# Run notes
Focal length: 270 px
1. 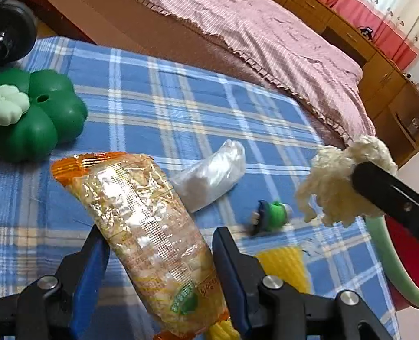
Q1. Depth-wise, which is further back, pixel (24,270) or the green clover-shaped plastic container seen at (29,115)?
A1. The green clover-shaped plastic container seen at (29,115)

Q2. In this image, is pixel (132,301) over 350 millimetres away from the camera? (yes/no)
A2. No

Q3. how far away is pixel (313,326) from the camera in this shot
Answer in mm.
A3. About 71 millimetres

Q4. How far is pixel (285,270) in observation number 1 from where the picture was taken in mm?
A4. About 181 millimetres

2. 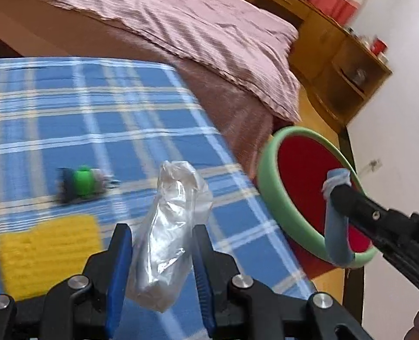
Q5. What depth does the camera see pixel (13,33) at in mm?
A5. About 796 millimetres

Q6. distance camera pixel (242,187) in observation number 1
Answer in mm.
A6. About 249 millimetres

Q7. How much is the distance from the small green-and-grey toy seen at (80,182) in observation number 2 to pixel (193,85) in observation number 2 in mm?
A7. About 605 millimetres

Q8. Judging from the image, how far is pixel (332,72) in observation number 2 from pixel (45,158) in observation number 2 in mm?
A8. About 2681 millimetres

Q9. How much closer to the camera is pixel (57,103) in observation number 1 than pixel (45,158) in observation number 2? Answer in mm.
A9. 47 millimetres

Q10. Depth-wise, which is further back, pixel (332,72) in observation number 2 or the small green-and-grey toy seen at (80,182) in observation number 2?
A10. Pixel (332,72) in observation number 2

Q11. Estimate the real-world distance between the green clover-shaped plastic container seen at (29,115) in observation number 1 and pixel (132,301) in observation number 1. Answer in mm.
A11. About 141 millimetres

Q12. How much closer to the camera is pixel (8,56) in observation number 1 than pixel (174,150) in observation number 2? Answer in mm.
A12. 133 millimetres

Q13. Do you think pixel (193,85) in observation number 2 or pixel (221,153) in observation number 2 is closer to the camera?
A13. Pixel (221,153) in observation number 2

